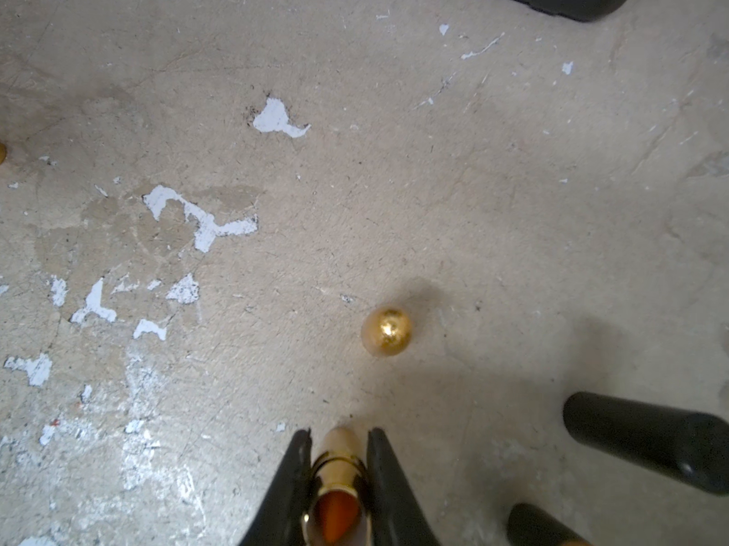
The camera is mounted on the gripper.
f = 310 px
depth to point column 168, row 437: 13 centimetres
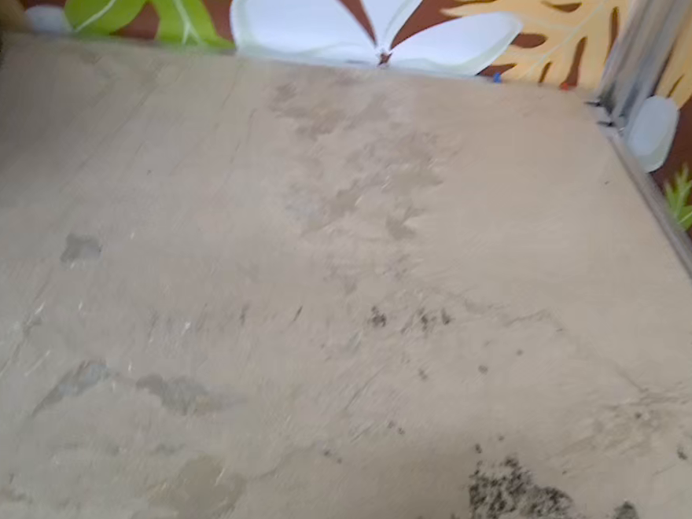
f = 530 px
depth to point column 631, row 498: 21 centimetres
